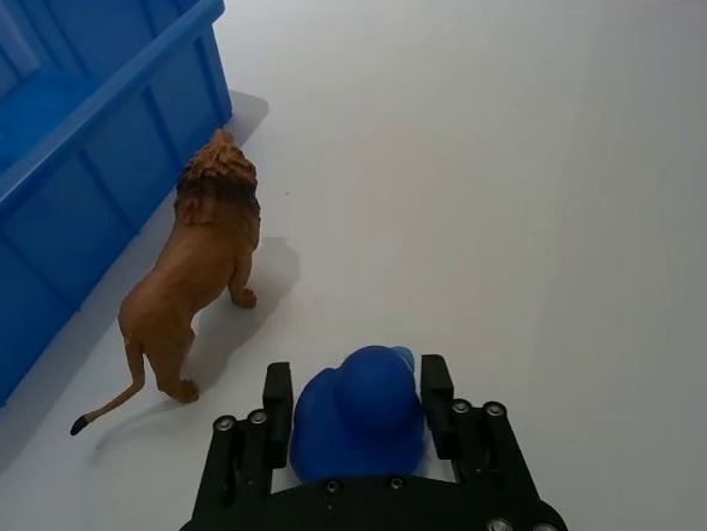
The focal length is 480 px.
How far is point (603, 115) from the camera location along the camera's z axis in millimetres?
278

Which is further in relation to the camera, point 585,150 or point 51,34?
point 51,34

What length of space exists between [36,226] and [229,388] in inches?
3.80

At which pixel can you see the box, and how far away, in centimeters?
(80, 148), 18.2 centimeters

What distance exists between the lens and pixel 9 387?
0.188m

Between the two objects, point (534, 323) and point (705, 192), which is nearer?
point (534, 323)

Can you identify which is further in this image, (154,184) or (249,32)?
(249,32)

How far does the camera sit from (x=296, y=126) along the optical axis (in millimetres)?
287

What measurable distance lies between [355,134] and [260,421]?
186 millimetres

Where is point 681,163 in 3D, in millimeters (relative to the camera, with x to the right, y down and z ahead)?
(172, -53, 250)

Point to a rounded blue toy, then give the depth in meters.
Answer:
(363, 420), 0.155 meters

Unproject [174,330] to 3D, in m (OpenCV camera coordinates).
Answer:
(-0.063, 0.023, 0.167)

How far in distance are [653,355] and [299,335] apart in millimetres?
143

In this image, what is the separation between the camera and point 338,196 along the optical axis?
0.250 meters

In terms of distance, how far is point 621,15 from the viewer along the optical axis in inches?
13.58

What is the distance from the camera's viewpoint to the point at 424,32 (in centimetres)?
34.4

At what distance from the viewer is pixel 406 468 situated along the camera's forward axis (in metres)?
0.158

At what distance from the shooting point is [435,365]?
0.527 ft

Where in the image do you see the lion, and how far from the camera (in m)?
(201, 275), 0.170 m

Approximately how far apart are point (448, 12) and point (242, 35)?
15.8cm
